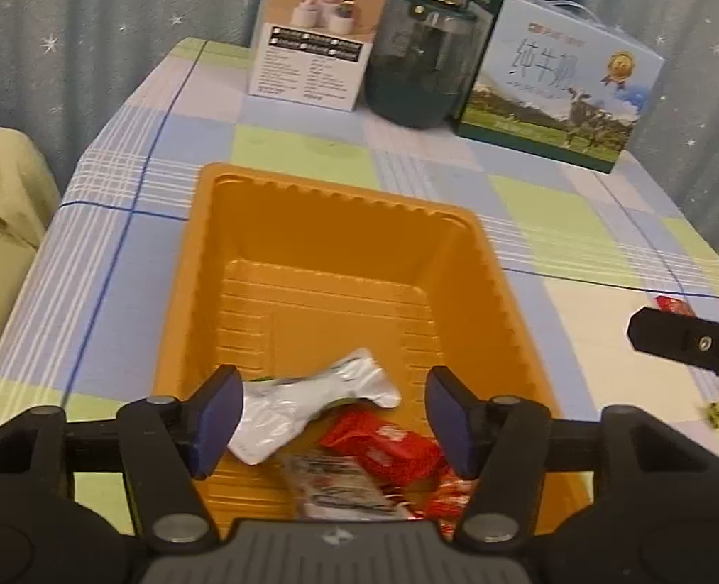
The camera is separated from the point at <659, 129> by 0.925 metres.
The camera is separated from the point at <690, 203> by 1.152 metres.
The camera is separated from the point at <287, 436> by 0.265 metres.
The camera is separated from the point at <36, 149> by 0.756 metres.
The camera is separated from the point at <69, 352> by 0.291 metres.
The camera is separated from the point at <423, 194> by 0.537 metres.
